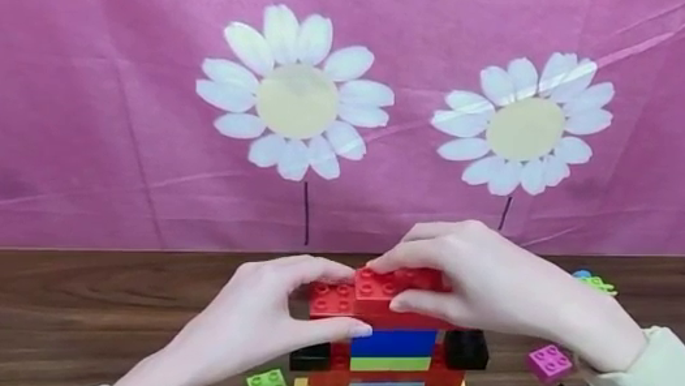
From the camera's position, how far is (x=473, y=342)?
0.474 m

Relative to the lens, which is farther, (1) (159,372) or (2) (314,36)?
(2) (314,36)

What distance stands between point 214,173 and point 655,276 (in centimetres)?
55.6

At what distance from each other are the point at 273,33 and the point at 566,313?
36.6cm

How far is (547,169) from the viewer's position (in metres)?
0.634

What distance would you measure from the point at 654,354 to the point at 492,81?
12.71 inches

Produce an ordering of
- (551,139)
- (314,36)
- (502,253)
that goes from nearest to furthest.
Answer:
1. (502,253)
2. (314,36)
3. (551,139)

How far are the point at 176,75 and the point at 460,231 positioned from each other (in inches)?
12.83

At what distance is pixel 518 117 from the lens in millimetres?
586

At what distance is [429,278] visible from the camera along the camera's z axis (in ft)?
1.399

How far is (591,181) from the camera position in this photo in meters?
0.655

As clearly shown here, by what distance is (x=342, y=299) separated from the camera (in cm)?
43.7

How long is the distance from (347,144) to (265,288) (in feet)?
0.859

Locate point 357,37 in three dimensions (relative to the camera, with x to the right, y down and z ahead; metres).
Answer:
(0.014, -0.153, 0.546)

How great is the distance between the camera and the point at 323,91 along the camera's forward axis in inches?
23.04

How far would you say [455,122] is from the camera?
593 mm

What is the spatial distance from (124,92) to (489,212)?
1.315 feet

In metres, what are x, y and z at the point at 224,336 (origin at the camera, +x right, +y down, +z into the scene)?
(-0.072, 0.098, 0.372)

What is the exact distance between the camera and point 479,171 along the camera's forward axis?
63.9cm

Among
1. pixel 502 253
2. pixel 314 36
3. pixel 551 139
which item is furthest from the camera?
pixel 551 139

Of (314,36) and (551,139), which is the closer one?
(314,36)

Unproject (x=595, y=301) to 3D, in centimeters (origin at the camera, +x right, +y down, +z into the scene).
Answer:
(14.8, 7.0, 33.5)
